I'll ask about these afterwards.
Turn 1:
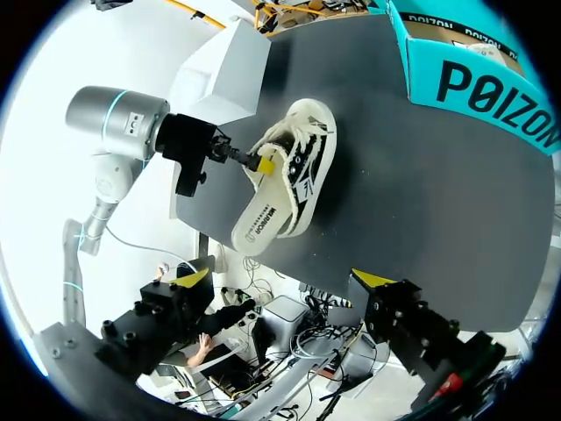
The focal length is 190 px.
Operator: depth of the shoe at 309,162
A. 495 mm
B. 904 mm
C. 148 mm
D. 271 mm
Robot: D
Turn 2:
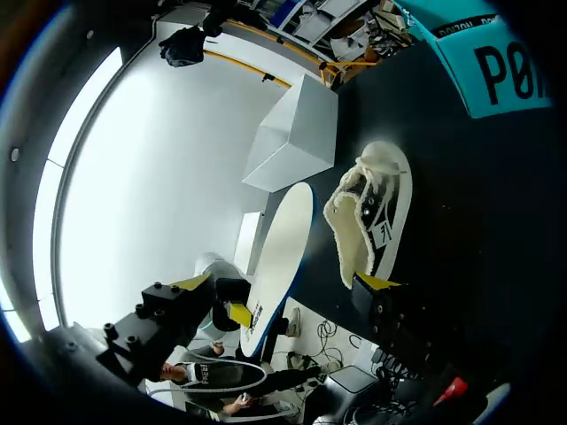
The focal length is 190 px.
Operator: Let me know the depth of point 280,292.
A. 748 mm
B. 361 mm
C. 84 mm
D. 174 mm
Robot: D
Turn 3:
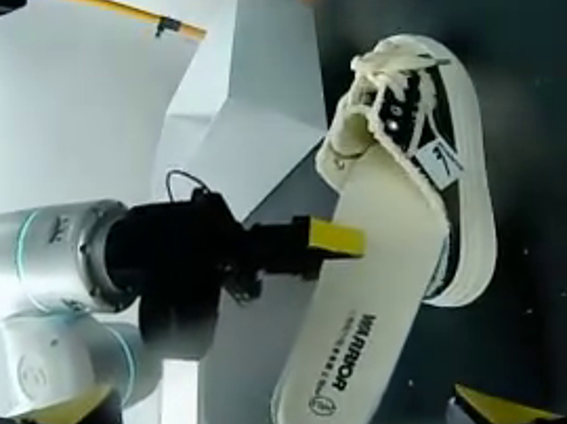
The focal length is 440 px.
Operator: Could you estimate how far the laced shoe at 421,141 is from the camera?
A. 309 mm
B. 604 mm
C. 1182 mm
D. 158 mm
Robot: A
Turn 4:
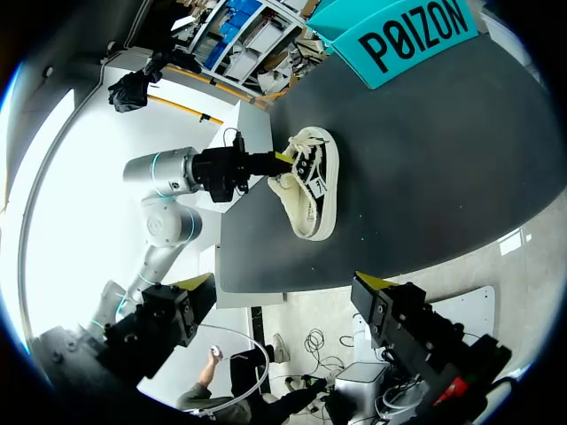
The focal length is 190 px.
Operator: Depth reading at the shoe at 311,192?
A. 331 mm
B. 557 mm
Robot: A
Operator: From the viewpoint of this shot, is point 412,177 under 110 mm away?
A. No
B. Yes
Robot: A
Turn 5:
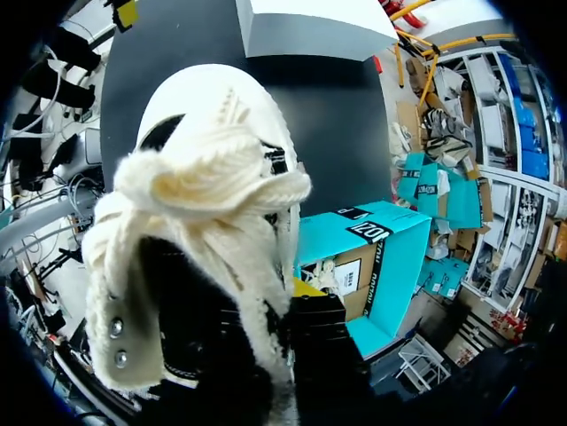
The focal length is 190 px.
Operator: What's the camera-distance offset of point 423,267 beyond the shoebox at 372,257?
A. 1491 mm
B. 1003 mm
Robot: B
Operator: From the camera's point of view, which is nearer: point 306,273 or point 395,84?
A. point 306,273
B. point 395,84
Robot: A
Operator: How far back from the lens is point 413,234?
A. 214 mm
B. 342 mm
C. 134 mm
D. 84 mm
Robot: B
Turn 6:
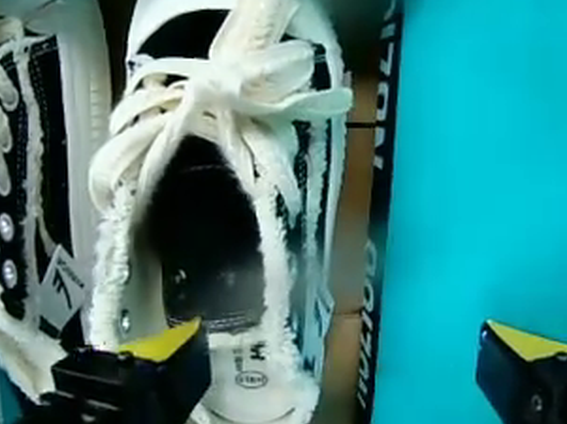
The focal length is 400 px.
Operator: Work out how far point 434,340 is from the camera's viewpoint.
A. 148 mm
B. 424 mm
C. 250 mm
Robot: A
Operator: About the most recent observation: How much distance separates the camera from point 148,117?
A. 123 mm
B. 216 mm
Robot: A
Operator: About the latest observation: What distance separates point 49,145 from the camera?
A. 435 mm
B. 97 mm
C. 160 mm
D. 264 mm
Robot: C
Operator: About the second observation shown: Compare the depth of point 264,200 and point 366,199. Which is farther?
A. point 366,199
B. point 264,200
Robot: B
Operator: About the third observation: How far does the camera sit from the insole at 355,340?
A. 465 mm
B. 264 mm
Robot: B
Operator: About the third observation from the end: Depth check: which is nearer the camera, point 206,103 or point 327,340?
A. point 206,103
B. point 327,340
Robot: B
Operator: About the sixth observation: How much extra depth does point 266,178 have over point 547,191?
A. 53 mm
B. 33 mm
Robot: B
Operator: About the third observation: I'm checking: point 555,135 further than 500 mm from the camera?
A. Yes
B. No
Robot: B
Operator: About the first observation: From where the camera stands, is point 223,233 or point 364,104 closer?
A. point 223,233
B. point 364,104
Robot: B
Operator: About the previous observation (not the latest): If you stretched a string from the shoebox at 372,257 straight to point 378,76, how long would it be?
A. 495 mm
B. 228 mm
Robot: A
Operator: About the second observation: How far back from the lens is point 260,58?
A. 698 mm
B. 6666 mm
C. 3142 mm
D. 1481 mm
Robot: D
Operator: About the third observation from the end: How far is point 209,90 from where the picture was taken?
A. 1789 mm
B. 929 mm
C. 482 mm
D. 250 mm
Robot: A
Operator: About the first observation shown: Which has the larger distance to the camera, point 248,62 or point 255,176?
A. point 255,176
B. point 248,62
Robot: B
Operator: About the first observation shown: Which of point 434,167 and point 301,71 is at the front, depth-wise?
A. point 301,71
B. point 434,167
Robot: B
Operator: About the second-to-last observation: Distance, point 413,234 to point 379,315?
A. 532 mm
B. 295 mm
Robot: B
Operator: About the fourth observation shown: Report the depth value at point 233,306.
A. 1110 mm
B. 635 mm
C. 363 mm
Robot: A
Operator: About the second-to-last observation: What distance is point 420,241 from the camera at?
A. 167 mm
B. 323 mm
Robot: B
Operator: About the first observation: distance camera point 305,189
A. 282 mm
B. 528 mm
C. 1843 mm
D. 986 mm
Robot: A
